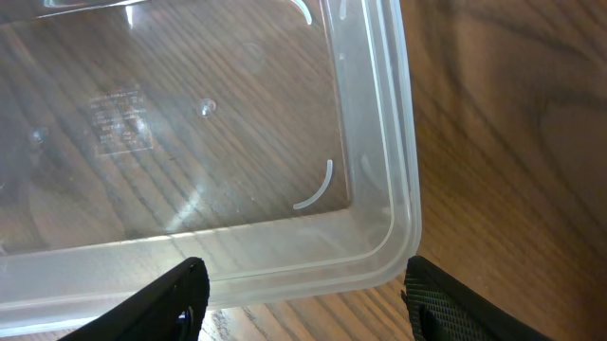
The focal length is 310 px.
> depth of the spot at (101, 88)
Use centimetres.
21 centimetres
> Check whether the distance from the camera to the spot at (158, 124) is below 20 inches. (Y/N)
Y
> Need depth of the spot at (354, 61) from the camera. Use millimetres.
198 millimetres
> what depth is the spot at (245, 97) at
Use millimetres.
203 millimetres
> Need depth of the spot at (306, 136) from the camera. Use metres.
0.20 metres
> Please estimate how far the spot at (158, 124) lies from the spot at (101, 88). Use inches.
2 inches
